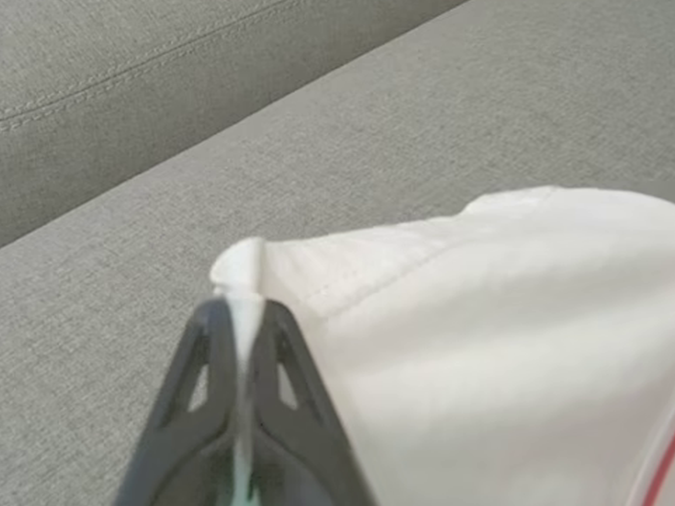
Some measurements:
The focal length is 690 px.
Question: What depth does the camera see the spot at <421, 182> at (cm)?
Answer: 27.2

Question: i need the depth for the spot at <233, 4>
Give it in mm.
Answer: 432

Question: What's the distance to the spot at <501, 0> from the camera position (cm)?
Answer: 41.9

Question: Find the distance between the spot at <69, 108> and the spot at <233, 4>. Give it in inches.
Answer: 5.1

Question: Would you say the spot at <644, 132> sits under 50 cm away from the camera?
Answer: Yes.

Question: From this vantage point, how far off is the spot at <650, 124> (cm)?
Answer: 30.3

